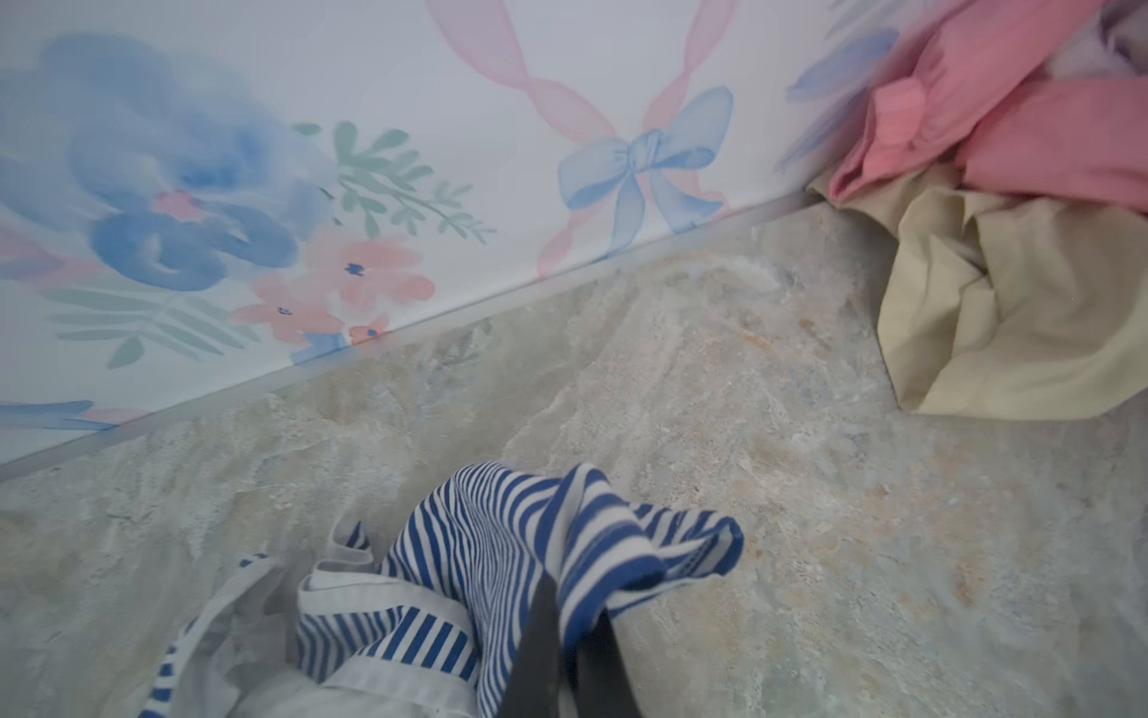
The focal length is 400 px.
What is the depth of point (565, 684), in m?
0.07
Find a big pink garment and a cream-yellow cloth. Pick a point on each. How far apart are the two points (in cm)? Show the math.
Big pink garment: at (998, 38), depth ≈ 27.1 cm
Cream-yellow cloth: at (1014, 307), depth ≈ 27.1 cm
Gap across the image ≈ 17.0 cm
Depth gap = 27.1 − 27.1 = 0.0 cm
Total distance = √(gap across the image² + depth gap²) = √(17.0² + 0.0²) = 17.0 cm
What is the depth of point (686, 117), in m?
0.30
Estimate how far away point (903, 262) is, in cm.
29.9
